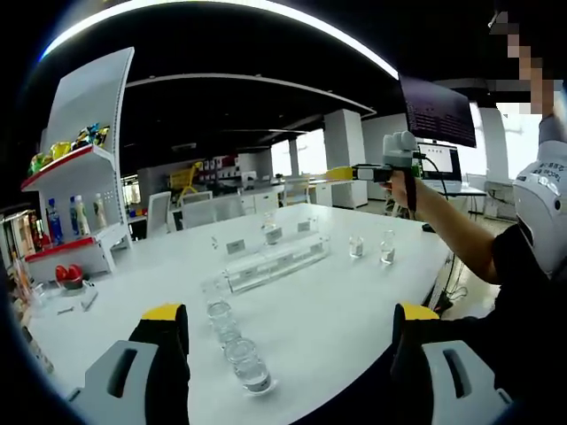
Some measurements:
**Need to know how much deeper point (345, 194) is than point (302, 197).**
1379mm.

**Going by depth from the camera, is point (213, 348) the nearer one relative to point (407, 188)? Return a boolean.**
True

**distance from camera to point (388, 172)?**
335mm.

